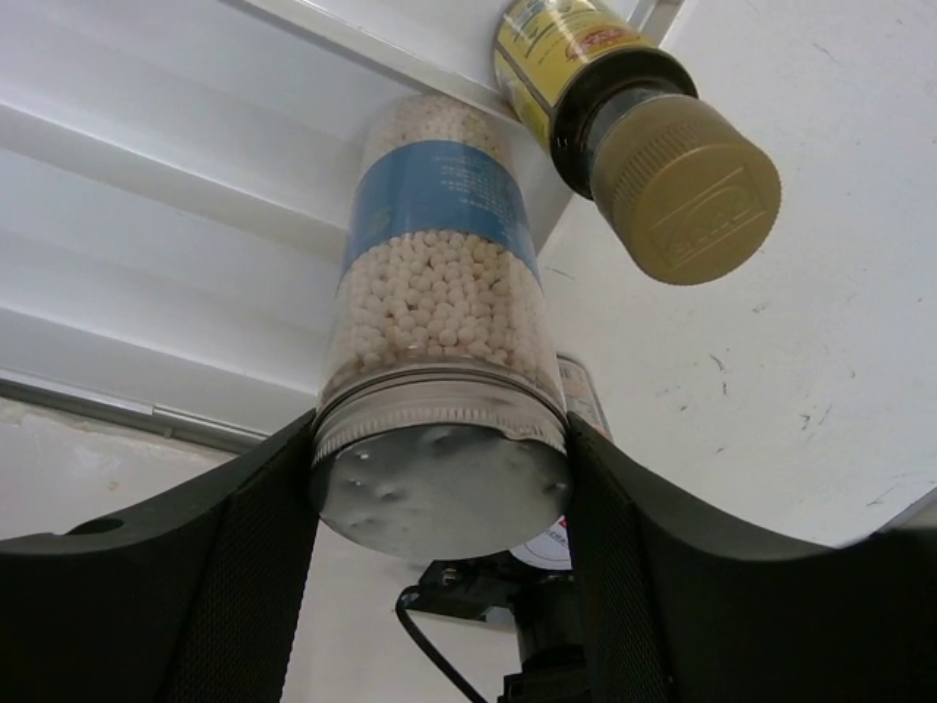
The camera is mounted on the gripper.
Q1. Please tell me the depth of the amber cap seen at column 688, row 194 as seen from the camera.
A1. around 9.7 cm

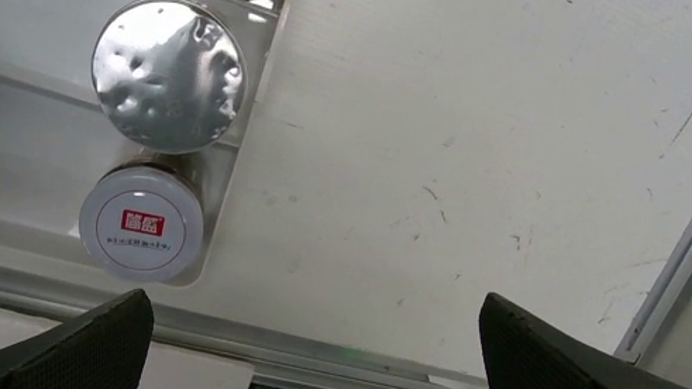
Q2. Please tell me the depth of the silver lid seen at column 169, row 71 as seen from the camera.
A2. around 20.5 cm

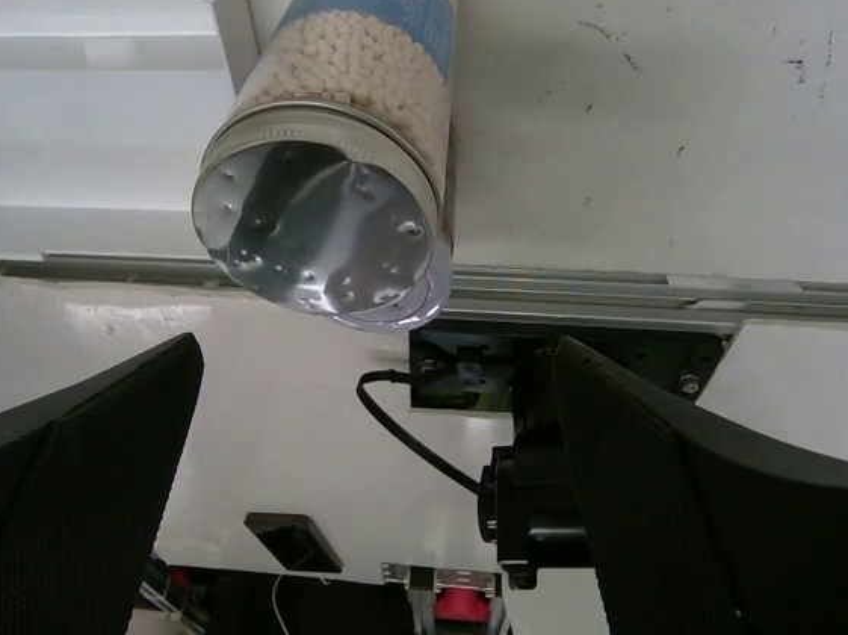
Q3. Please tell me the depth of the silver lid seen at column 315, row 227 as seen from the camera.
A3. around 13.3 cm

